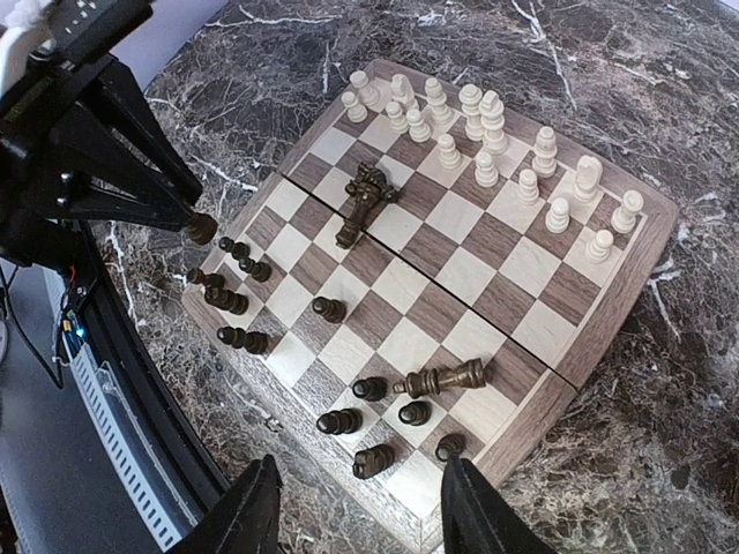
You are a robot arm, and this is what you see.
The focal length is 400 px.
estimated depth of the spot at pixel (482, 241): 248 mm
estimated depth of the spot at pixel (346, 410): 240 mm
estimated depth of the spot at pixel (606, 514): 189 mm
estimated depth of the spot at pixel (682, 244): 217 mm
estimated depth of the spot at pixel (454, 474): 83 mm
